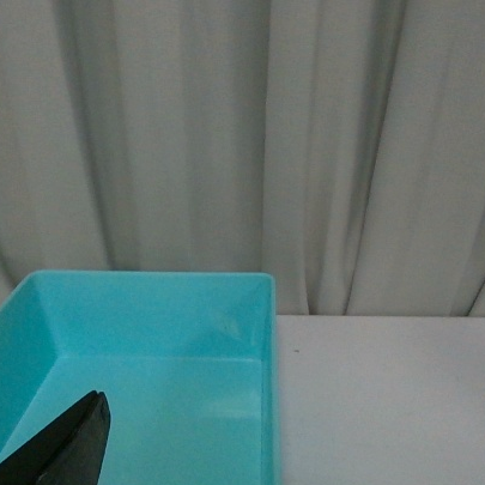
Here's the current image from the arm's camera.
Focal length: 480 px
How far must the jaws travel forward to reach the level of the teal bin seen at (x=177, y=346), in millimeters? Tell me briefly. About 326 mm along the axis.
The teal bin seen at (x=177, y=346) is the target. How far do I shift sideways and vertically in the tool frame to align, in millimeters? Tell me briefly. You'd move 84 mm left and 226 mm down.
